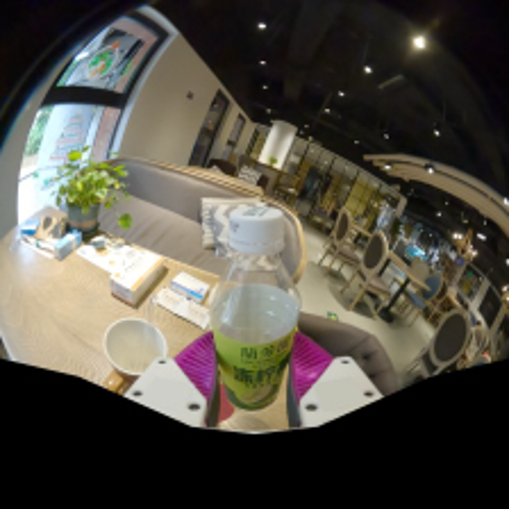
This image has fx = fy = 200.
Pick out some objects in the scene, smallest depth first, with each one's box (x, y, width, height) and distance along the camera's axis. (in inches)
- white cup: [102, 318, 66, 61], 8.8 in
- white tissue box: [109, 250, 55, 57], 15.7 in
- blue and white box: [170, 273, 39, 31], 19.3 in
- striped cushion: [211, 205, 46, 52], 48.9 in
- striped cushion: [202, 198, 57, 52], 52.1 in
- gray sofa: [100, 159, 207, 123], 54.4 in
- wooden chair: [341, 232, 50, 86], 78.0 in
- wooden chair: [318, 209, 43, 64], 107.6 in
- striped cushion: [239, 166, 22, 18], 148.5 in
- white pillar: [259, 120, 39, 48], 177.4 in
- wooden chair: [273, 173, 27, 34], 203.4 in

